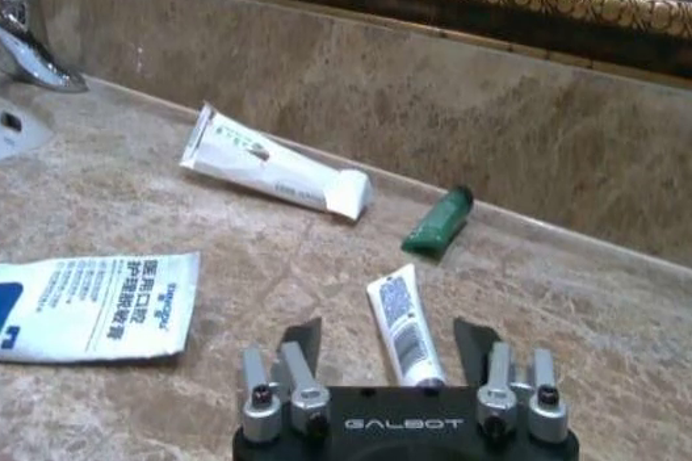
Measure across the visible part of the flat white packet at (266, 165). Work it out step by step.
Physical span ≈ 17.8 cm
Edge pixels: (190, 133), (365, 207)
Span in the image = √((365 − 190)² + (207 − 133)²) = 190 px
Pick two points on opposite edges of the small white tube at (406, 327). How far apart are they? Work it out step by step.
Physical span ≈ 2.7 cm
Edge pixels: (381, 335), (426, 322)
Span in the image = √((426 − 381)² + (335 − 322)²) = 47 px
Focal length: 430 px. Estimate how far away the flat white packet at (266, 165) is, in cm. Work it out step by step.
Depth = focal length × physical span ÷ span in the image = 430 × 17.8 ÷ 190 = 40.3 cm
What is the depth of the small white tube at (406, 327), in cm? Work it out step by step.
Depth = focal length × physical span ÷ span in the image = 430 × 2.7 ÷ 47 = 24.7 cm
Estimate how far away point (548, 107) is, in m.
0.42
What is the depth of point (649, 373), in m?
0.27
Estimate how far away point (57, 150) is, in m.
0.41
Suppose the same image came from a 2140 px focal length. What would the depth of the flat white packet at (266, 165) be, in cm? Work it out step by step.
Depth = focal length × physical span ÷ span in the image = 2140 × 17.8 ÷ 190 = 200.5 cm
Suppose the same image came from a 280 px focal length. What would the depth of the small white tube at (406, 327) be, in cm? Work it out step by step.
Depth = focal length × physical span ÷ span in the image = 280 × 2.7 ÷ 47 = 16.1 cm
